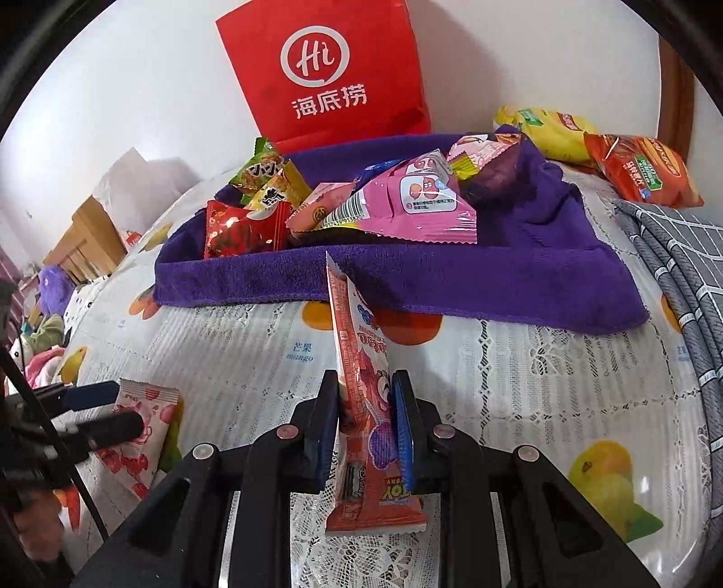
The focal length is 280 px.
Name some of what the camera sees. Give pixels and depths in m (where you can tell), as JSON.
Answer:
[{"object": "purple towel", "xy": [452, 281], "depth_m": 0.129}, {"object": "long pink-red stick packet", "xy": [357, 344], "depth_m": 0.111}, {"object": "grey checked cloth", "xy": [678, 272]}, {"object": "yellow packet", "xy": [547, 131], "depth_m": 0.230}]

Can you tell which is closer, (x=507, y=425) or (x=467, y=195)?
(x=507, y=425)

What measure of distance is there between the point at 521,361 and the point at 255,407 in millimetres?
136

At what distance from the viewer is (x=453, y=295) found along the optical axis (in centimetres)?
13.3

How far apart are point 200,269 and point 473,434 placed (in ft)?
0.64

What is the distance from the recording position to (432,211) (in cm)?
12.3

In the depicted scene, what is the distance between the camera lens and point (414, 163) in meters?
0.14

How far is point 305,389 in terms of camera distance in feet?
0.44

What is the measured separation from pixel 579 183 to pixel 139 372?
459mm

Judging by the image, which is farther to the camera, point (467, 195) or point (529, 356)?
point (467, 195)

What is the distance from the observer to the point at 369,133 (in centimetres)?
29.8

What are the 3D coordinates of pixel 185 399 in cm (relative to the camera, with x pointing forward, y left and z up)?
(14.4, 11.5, -5.8)

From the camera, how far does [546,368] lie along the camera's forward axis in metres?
0.11

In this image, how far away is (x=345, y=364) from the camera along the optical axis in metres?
0.11

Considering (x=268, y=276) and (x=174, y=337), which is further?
(x=174, y=337)

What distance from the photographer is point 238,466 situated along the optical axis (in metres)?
0.07

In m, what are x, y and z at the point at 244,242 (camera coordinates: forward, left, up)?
(0.170, 0.081, 0.044)

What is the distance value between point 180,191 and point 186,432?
63.7 centimetres
